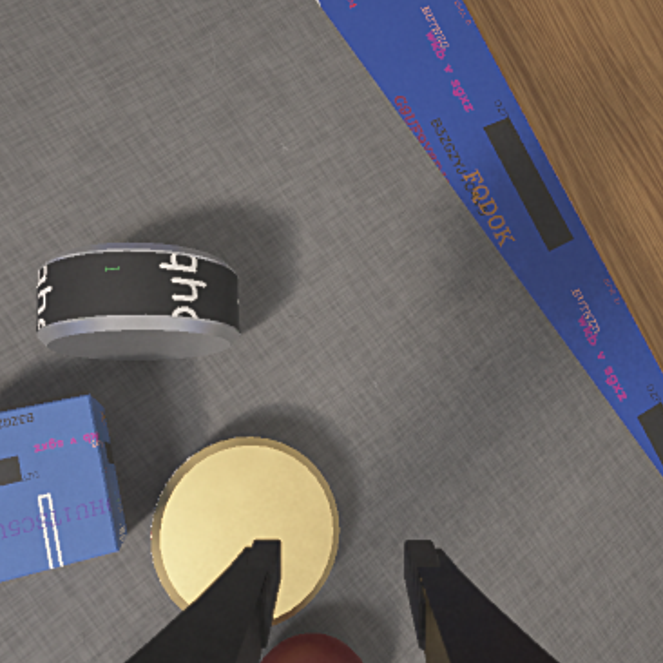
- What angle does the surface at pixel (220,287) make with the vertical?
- 39 degrees
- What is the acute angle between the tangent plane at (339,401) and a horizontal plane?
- 0 degrees
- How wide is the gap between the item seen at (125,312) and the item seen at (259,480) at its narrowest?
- 4.1 centimetres
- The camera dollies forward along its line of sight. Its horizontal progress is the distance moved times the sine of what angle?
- 18 degrees
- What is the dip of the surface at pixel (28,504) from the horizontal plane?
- 0 degrees
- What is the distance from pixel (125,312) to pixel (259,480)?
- 10.0 centimetres
